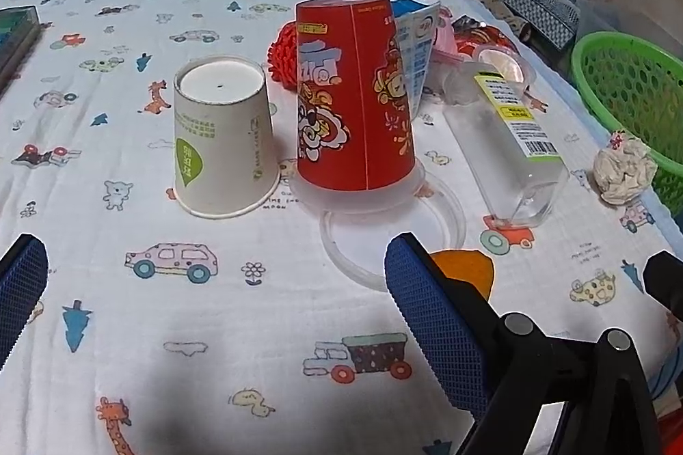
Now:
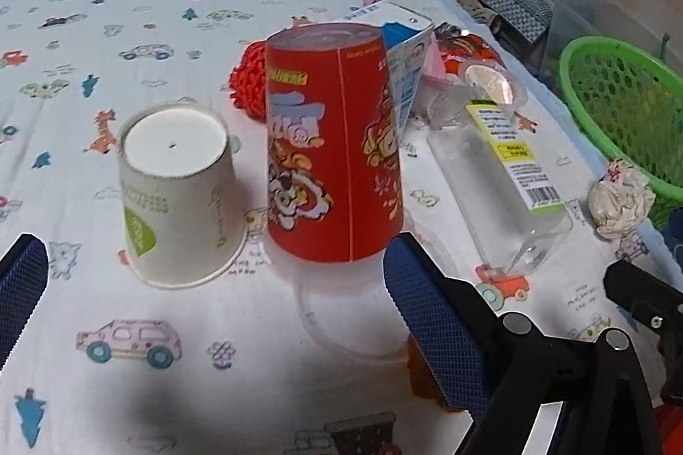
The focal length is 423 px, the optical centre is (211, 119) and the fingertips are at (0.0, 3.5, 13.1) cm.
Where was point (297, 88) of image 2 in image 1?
[319, 37]
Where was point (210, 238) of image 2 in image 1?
[248, 169]
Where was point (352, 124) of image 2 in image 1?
[364, 66]
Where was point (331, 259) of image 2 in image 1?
[350, 188]
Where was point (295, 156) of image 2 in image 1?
[319, 93]
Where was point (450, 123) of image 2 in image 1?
[464, 101]
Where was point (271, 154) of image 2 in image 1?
[300, 99]
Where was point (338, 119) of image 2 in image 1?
[352, 61]
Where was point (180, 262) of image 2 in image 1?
[222, 191]
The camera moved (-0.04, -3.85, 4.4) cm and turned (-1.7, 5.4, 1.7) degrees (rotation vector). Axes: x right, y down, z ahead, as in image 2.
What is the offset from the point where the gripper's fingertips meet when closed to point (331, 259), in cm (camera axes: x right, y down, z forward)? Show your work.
Match in image 1: (350, 188)
Lens distortion: too large to triangulate
Estimated depth ≈ 19.1 cm
Right of the camera ≈ 5.8 cm
Down from the camera ≈ 6.8 cm
From the fingertips = (right, down, depth) − fingertips = (5.8, 6.8, 19.1) − (0.0, 3.5, 13.1) = (5.8, 3.3, 6.0) cm
If I closed now, would that point be between the fingertips? no
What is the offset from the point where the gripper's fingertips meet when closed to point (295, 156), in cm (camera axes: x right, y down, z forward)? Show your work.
Match in image 1: (319, 93)
Lens distortion: small
Without the rotation = (319, 93) rotated by (1.7, -5.4, -1.7) degrees = (277, 78)
Disparity in y = 78 − 156 = -78 px
Pixels from centre = 78 − 119 = -41 px
Depth = (focal length × move down − pixels from centre × move ahead) ÷ disparity = (423 × (-3.85) − (-41) × 4.4) ÷ (-78) = (-1628.55 − (-180.4)) ÷ (-78) = -1448.15 ÷ (-78) = 18.6 cm
Right of the camera = (x − centre x) × depth ÷ focal length = (295 − 211) × 18.6 ÷ 423 = 3.7 cm
Down from the camera = (y − centre y) × depth ÷ focal length = (156 − 119) × 18.6 ÷ 423 = 1.6 cm
From the fingertips = (right, down, depth) − fingertips = (3.7, 1.6, 18.6) − (0.0, 3.5, 13.1) = (3.7, -1.9, 5.5) cm
If I closed now, would that point be between the fingertips? no
